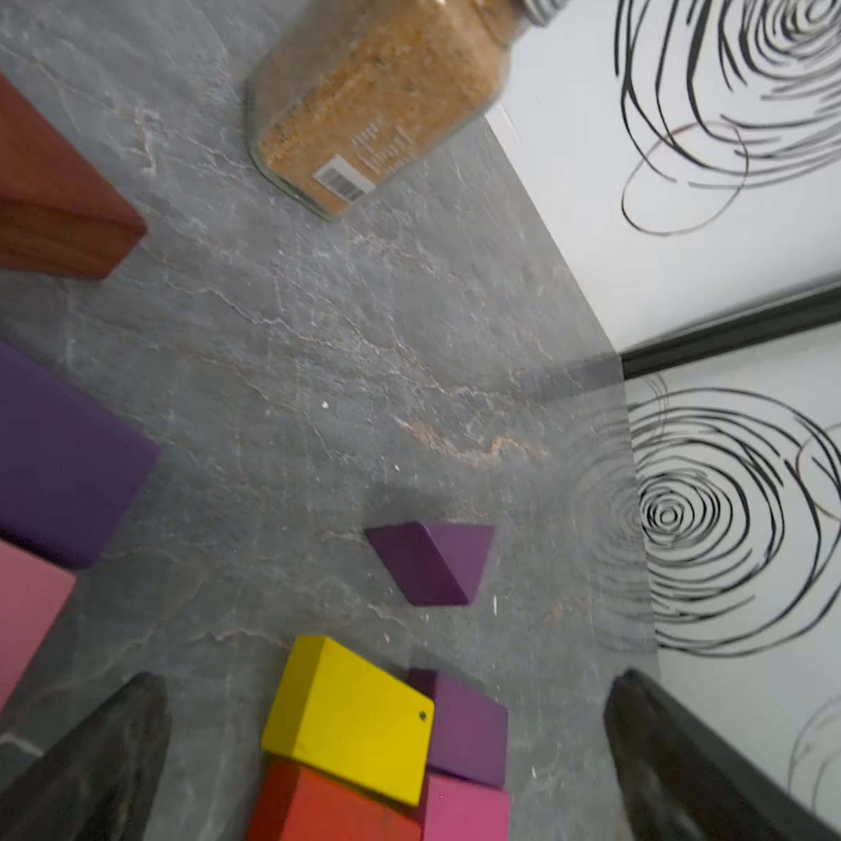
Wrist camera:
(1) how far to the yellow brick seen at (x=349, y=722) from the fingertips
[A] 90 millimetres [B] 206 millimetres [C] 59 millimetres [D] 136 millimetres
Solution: C
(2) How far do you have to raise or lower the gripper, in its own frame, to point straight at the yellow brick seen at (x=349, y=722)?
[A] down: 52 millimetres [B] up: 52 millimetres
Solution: A
